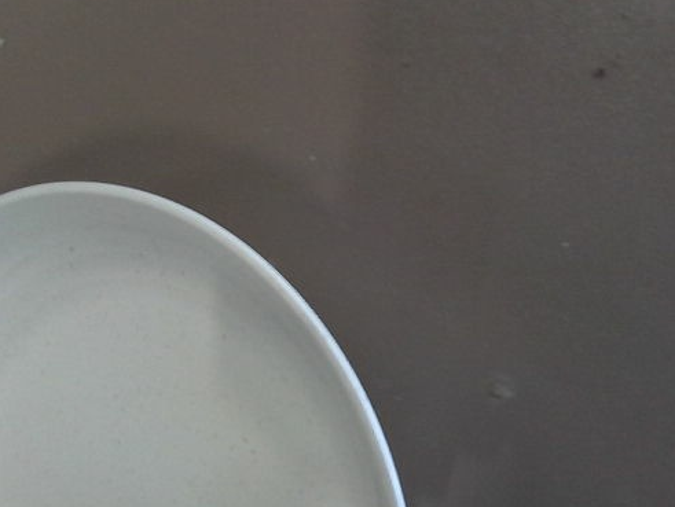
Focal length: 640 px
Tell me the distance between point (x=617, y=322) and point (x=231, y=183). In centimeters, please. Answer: 12.1 cm
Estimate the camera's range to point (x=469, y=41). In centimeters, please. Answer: 18.2 cm
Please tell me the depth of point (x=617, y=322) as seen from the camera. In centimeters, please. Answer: 17.3 cm
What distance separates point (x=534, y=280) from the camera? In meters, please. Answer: 0.178 m
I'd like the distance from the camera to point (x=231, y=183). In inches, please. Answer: 8.0 in
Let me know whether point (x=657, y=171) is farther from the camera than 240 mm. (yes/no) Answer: no
